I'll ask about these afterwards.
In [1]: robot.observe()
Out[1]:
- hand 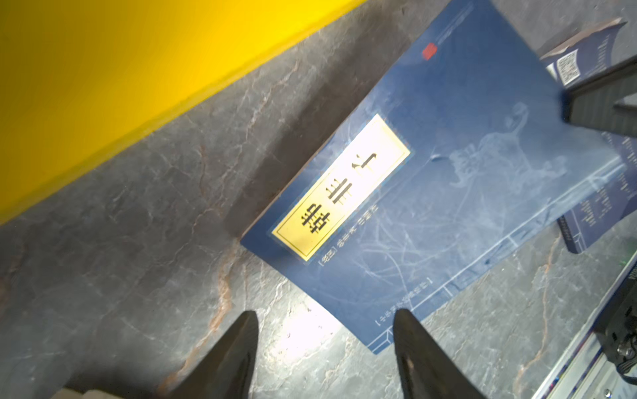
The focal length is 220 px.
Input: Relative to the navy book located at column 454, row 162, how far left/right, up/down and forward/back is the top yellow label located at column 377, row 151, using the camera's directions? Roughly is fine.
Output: left by 5 centimetres / up by 1 centimetre / forward by 0 centimetres
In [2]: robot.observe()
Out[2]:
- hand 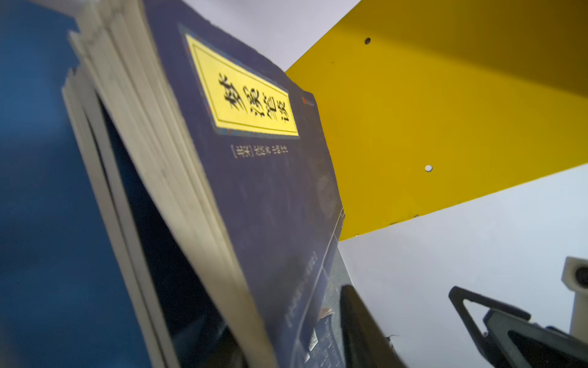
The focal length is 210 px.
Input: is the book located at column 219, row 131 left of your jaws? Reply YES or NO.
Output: YES
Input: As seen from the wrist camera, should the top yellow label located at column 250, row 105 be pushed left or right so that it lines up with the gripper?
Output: right
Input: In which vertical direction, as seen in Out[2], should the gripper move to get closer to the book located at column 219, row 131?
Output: up
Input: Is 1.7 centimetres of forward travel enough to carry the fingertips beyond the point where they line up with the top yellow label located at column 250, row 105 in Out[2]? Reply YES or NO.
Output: NO
